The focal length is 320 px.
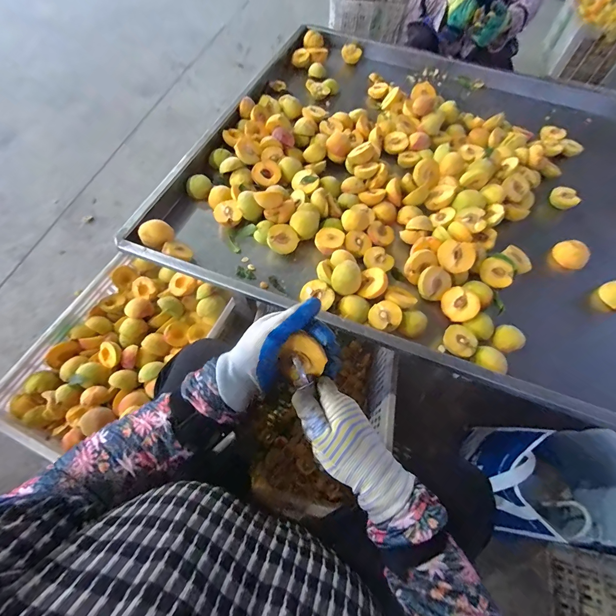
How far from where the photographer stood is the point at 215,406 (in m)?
0.353

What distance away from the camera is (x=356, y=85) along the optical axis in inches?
45.66

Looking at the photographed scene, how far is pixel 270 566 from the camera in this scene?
26.5 cm

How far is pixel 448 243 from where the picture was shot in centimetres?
66.1

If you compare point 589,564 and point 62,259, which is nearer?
point 589,564

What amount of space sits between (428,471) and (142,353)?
84.6 cm

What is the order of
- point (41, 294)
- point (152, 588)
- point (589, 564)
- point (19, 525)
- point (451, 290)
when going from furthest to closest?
point (41, 294), point (589, 564), point (451, 290), point (19, 525), point (152, 588)

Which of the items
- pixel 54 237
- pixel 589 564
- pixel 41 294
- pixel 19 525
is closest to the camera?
pixel 19 525

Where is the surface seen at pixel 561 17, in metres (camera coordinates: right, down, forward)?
(1.514, -1.738, 1.892)

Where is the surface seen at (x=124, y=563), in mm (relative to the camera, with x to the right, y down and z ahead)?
(-131, 181, 225)

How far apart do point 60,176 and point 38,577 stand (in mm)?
1713

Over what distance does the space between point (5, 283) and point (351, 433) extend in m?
1.371

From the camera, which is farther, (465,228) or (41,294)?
(41,294)

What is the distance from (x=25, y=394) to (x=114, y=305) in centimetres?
26.5

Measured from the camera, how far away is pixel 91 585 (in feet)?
0.674

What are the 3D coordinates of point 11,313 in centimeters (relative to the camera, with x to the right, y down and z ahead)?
(-97.3, 1.9, 103.7)

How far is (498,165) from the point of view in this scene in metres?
0.798

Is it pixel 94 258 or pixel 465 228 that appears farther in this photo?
pixel 94 258

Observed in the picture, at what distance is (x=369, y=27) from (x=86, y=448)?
2.425m

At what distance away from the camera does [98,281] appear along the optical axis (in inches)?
32.22

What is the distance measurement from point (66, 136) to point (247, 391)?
1.909 metres

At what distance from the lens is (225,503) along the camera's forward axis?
311 mm

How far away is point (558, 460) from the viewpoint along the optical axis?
72.7 centimetres
